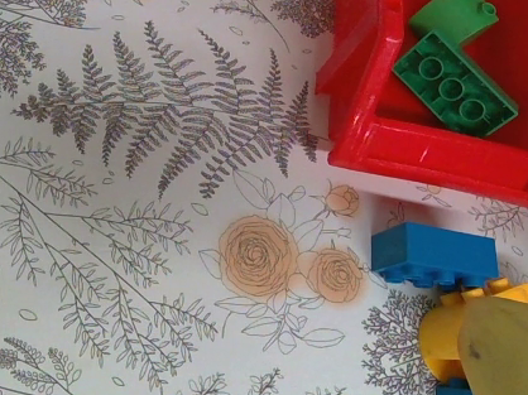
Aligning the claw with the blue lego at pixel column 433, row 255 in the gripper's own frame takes 10.3cm right and 7.1cm down.
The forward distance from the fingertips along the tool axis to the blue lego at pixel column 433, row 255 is 11.1cm.
